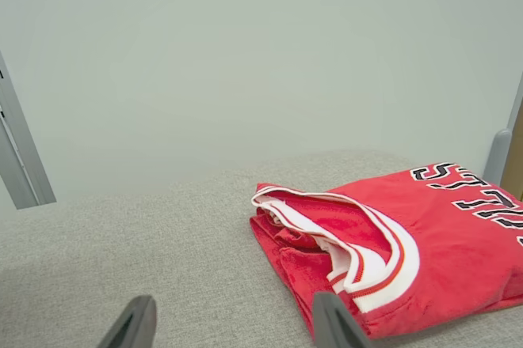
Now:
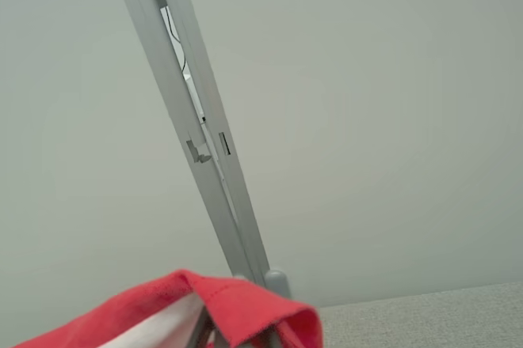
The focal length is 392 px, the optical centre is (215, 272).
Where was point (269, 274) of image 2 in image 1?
hidden
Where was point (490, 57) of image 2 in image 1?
[213, 11]
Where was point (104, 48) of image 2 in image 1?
out of view
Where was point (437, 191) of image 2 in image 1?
[192, 125]
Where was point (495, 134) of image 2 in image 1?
[226, 76]
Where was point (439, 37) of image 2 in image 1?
out of view
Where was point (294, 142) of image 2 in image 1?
[65, 71]
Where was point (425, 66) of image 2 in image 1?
[167, 12]
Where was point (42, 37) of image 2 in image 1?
out of view
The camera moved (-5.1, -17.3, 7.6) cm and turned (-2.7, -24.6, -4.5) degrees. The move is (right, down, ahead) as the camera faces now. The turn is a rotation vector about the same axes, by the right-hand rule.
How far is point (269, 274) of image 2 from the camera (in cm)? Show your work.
Match in image 1: hidden, so can't triangulate
Depth ≈ 72.3 cm
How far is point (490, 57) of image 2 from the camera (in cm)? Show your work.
Match in image 1: (213, 11)
Lens distortion: too large to triangulate
Depth ≈ 46.2 cm
